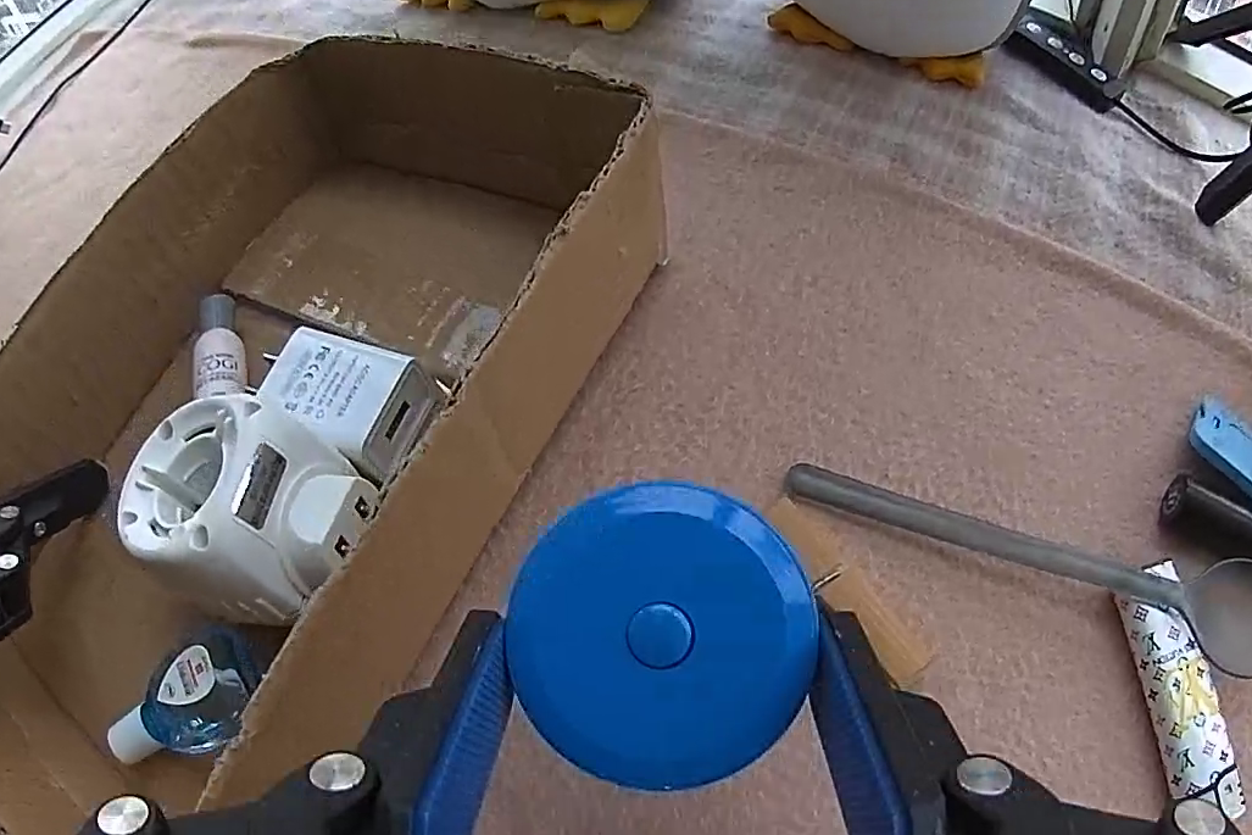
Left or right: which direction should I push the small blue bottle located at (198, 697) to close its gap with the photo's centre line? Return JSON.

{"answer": "right"}

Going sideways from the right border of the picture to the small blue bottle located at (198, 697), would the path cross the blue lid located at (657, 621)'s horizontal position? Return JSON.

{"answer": "yes"}

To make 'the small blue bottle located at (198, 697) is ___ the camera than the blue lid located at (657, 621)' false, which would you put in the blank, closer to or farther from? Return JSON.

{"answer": "closer to"}

